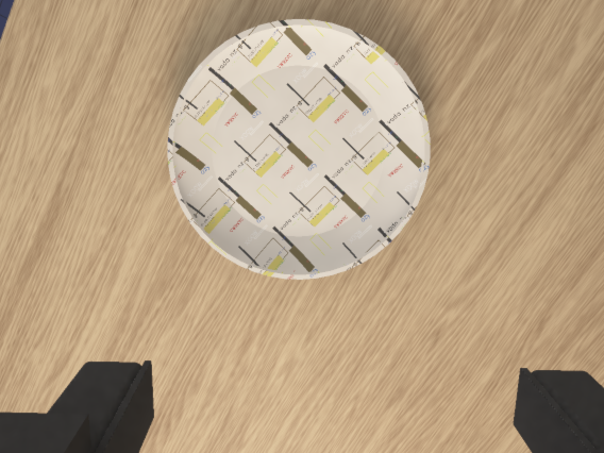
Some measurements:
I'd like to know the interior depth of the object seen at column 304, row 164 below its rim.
About 0.016m
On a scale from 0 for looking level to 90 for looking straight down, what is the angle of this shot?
About 72°
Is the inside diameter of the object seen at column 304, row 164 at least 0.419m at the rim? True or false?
False
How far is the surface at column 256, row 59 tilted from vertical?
About 68°
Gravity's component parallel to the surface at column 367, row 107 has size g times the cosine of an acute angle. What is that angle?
About 88°
